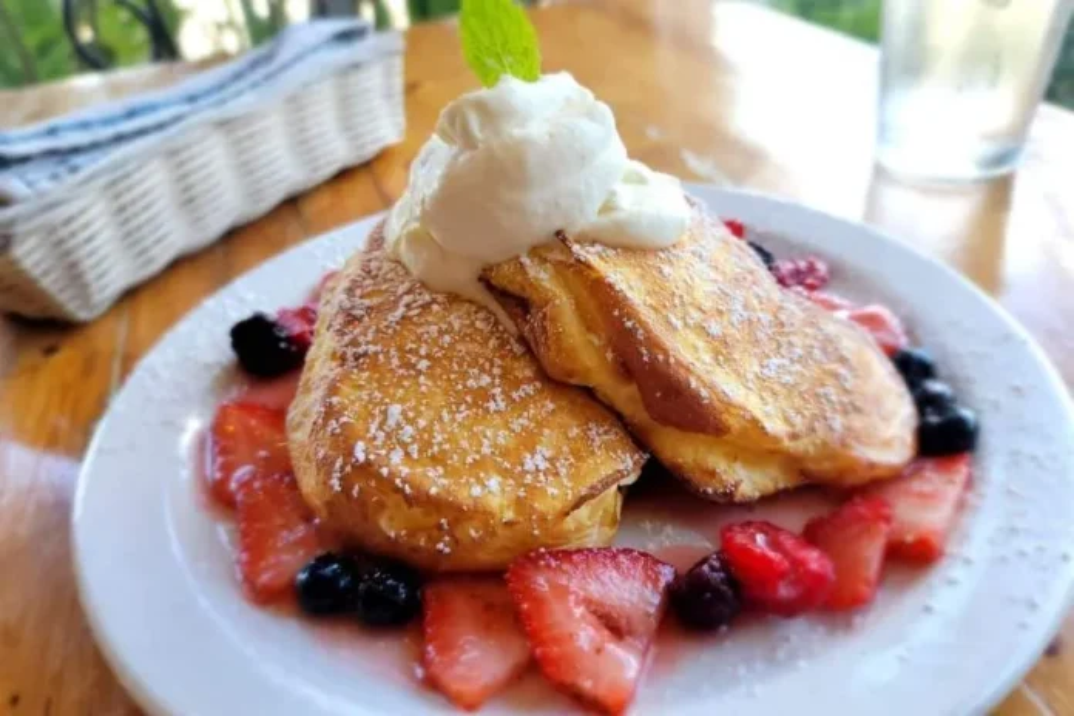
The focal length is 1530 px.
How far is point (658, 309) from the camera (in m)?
0.354
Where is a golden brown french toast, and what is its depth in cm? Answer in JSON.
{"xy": [712, 363], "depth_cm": 35.4}
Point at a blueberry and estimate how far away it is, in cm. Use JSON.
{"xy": [705, 594], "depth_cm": 32.2}
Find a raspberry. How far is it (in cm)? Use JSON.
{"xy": [776, 568], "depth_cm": 32.3}
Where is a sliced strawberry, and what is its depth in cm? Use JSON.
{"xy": [591, 618], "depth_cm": 31.7}
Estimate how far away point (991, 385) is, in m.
0.369
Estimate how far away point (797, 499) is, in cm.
35.8
